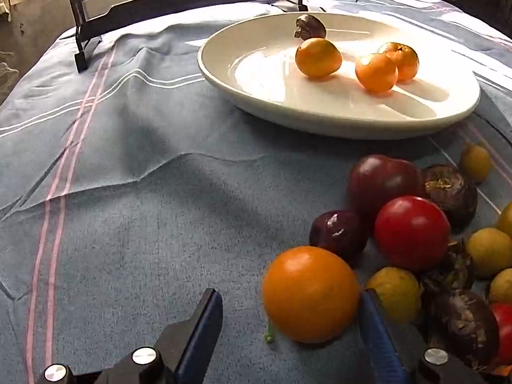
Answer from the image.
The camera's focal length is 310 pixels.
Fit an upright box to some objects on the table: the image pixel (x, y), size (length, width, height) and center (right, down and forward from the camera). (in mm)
- red tomato: [412, 232]; [33, 24, 39]; [65, 25, 125] mm

